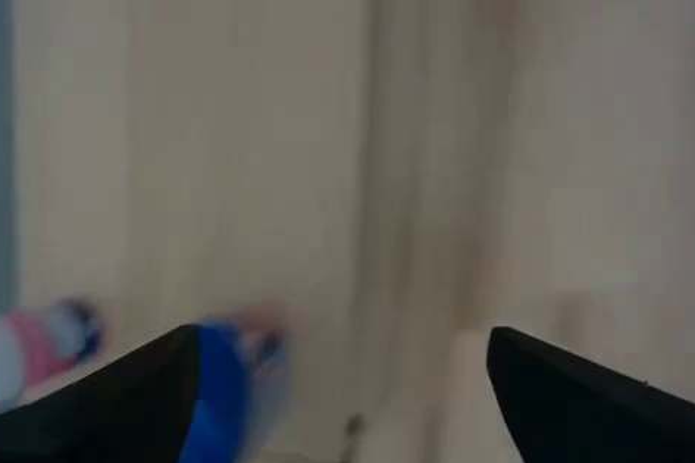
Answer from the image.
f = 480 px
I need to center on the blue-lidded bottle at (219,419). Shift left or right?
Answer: left
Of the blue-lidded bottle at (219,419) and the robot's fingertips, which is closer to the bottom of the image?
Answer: the blue-lidded bottle at (219,419)
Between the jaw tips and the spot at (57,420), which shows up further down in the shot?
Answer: the spot at (57,420)
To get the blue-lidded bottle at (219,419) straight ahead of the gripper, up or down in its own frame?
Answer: down
